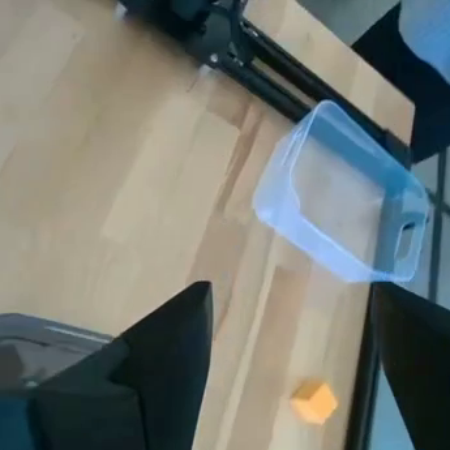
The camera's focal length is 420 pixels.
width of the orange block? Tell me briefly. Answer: The orange block has a width of 4.2 cm.
